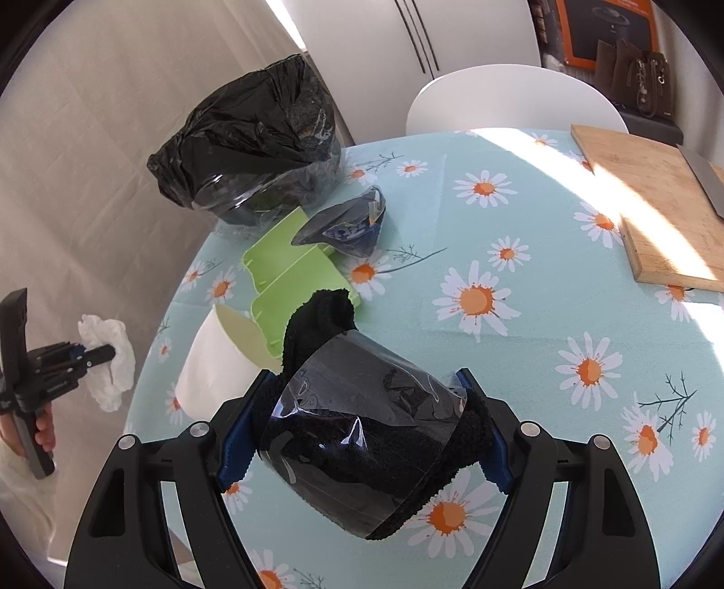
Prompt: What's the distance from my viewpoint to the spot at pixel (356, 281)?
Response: It's 0.252 metres away.

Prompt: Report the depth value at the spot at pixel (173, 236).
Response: 0.555 metres.

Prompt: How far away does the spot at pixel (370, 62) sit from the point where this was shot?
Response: The depth is 0.891 metres.

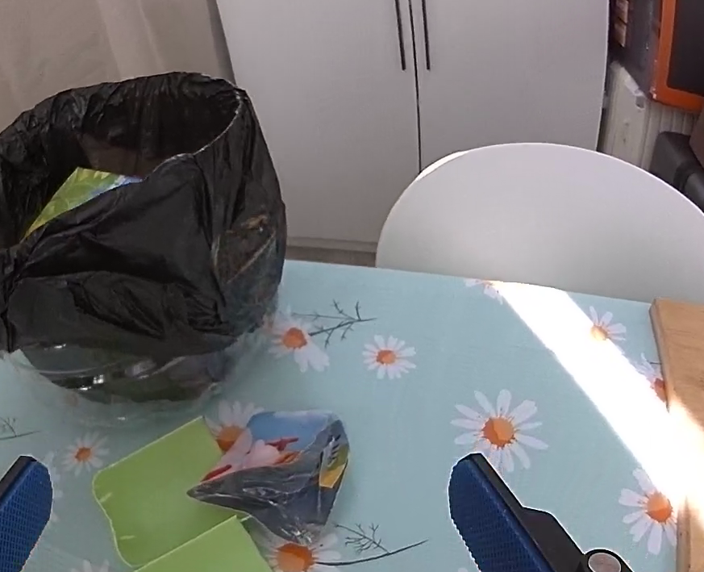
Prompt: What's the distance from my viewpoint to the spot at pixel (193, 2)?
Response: It's 1.040 metres away.

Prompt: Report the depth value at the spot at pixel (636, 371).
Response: 0.344 metres.

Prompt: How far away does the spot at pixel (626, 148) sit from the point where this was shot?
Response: The depth is 1.013 metres.

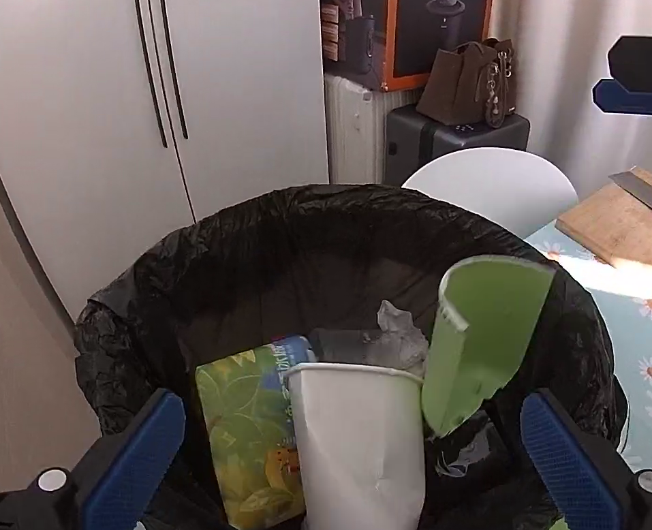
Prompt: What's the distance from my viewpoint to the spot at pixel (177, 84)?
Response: It's 1.000 metres away.

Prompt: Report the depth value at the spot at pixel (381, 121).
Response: 1.197 metres.

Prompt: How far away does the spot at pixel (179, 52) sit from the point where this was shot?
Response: The depth is 0.953 metres.

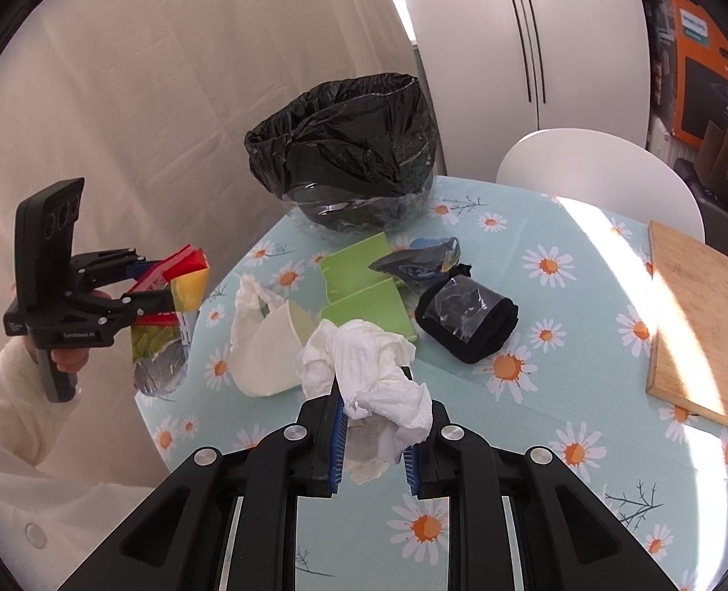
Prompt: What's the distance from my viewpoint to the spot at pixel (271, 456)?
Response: It's 0.067 metres away.

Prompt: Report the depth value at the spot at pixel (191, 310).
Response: 0.184 metres.

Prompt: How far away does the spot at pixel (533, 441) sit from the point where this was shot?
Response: The depth is 0.190 metres.

